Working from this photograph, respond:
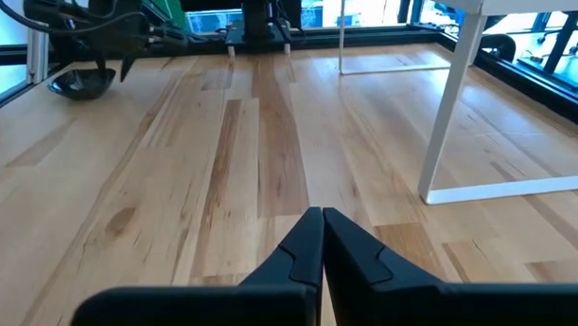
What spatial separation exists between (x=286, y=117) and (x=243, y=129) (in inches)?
2.20

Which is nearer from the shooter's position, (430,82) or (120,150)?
(120,150)

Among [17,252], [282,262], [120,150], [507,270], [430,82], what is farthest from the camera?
[430,82]

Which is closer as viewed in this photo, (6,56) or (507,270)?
(507,270)

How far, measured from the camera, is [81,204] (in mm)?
269

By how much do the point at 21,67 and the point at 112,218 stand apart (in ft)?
1.693

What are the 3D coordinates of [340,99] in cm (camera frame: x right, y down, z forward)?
(7.0, -8.8, 42.3)

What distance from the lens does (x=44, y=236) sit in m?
0.240

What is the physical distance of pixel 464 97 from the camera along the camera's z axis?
0.416 m

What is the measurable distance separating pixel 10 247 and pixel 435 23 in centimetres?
77.2

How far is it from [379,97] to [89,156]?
0.361 meters

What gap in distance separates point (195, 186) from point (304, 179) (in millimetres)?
100

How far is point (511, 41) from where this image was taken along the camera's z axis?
50.1cm

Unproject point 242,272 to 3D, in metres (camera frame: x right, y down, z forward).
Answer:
(-0.031, 0.073, 0.207)

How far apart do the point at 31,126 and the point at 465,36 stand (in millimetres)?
480

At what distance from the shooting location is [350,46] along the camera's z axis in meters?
0.619

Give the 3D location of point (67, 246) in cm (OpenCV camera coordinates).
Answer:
(-16.5, 6.2, 23.1)

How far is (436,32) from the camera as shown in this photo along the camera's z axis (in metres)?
0.619

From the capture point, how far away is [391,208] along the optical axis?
0.248 meters

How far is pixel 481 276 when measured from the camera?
19.4 centimetres

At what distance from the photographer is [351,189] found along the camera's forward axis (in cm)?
27.1

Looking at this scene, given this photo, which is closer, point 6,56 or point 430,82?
point 430,82

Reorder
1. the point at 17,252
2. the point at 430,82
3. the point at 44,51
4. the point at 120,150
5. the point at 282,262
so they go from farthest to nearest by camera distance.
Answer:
the point at 44,51
the point at 430,82
the point at 120,150
the point at 17,252
the point at 282,262
